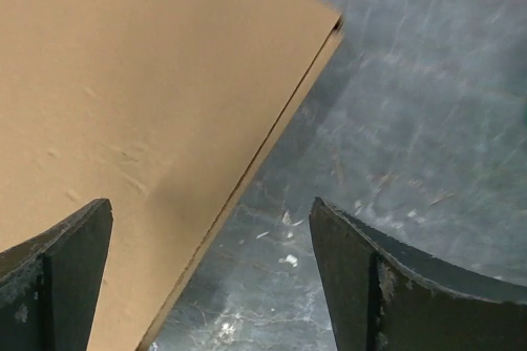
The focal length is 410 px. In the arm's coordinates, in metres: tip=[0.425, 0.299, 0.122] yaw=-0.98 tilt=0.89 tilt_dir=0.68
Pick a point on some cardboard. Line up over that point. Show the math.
Cardboard: at (81, 53)
Spot straight below the gripper: (217, 199)
Gap right in the picture ≈ -0.061 m
Gap up in the picture ≈ 0.066 m
Picture right, in the arm's axes = (cos(yaw), sin(yaw)) = (cos(-0.98), sin(-0.98)) = (0.557, -0.830)
Picture up, in the arm's axes = (-sin(yaw), cos(yaw)) = (0.830, 0.557)
Move = gap right · picture right + gap up · picture up = -0.061 · (0.557, -0.830) + 0.066 · (0.830, 0.557) = (0.021, 0.087) m
Goal = tip + move = (0.425, 0.299) + (0.021, 0.087) = (0.446, 0.386) m
Distance to move = √(0.021² + 0.087²) = 0.089 m
Lined up before moving (within 0.02 m)? 0.089 ≥ 0.02, so no
